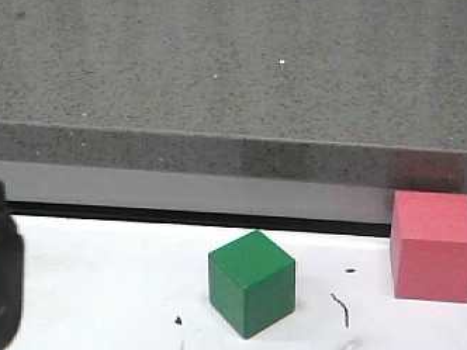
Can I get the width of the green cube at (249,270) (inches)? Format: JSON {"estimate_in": 2.9}
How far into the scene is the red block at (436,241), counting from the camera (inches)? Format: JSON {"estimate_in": 20.3}
